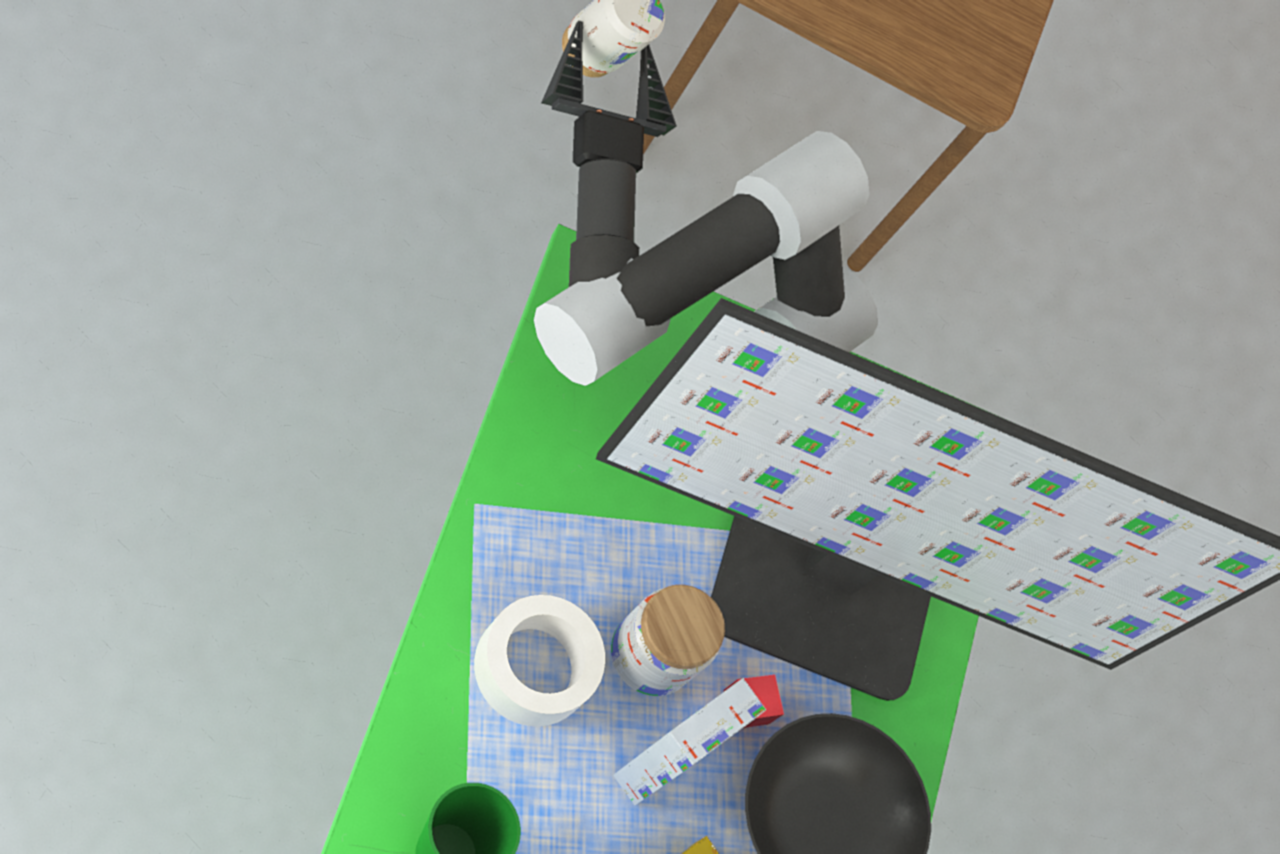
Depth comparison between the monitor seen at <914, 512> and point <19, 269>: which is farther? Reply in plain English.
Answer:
Measured from the camera, the farther of the monitor seen at <914, 512> and point <19, 269> is point <19, 269>.
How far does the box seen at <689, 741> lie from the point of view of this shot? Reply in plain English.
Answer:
The box seen at <689, 741> is at a depth of 1.80 m.
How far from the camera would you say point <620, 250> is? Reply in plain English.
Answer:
In camera coordinates, point <620, 250> has a depth of 1.87 m.
